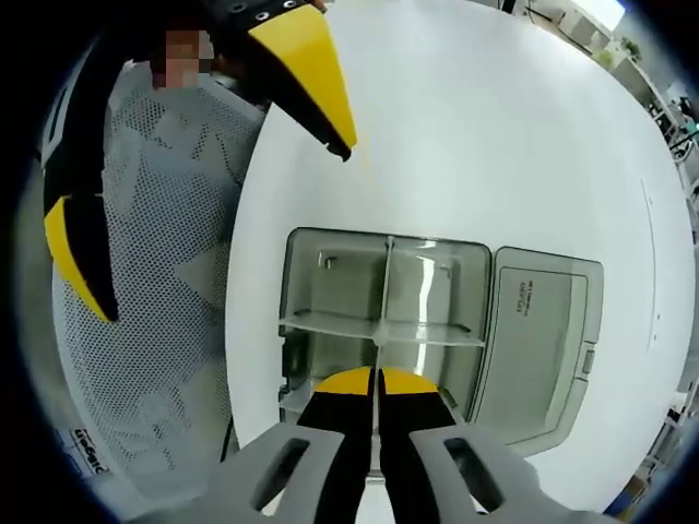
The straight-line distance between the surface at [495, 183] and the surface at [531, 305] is 10.4 centimetres.
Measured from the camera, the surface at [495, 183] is 16.5 centimetres away.
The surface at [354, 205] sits 17.2 centimetres from the camera.
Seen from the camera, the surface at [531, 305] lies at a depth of 12.6 centimetres.
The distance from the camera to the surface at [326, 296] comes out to 16.6 centimetres.
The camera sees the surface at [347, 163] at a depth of 17.6 centimetres.
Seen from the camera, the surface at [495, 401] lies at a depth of 12.3 centimetres.
